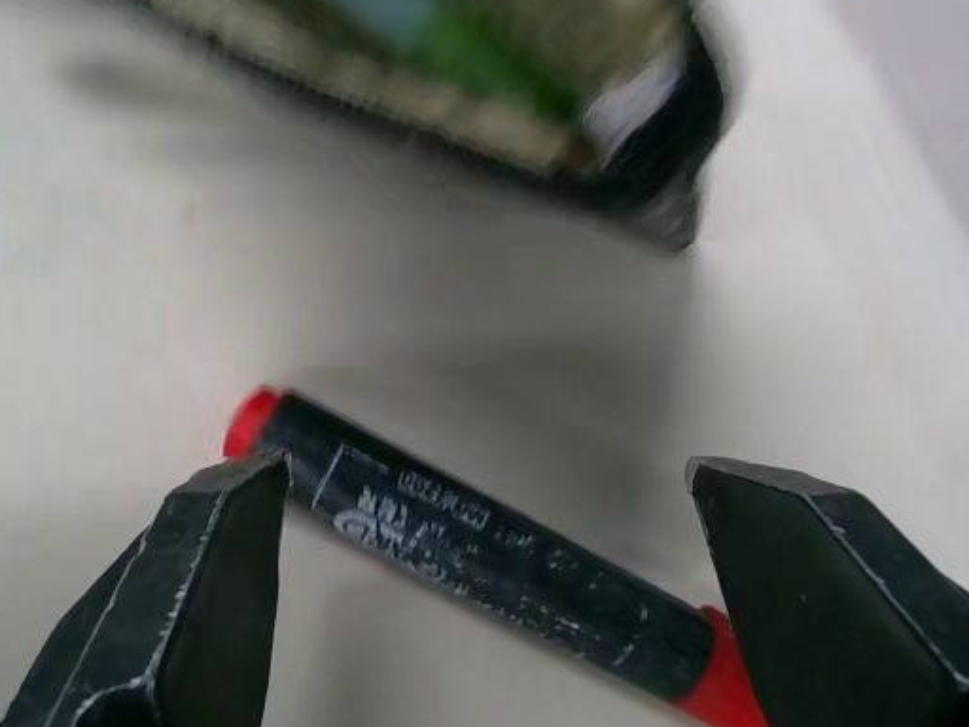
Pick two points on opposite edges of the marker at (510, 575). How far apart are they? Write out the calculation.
Real size: about 2.0 cm
Edge pixels: (490, 616), (538, 523)
Size in the image = sqrt((538 - 490)^2 + (616 - 523)^2) = 105 px
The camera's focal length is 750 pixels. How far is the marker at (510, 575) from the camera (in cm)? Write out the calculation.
Distance = focal length * real size / size in the image = 750 * 2.0 / 105 = 14.3 cm
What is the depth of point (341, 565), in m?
0.142
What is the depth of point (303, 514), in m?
0.144
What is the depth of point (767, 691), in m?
0.083
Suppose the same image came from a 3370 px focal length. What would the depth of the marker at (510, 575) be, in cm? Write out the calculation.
Distance = focal length * real size / size in the image = 3370 * 2.0 / 105 = 64.2 cm
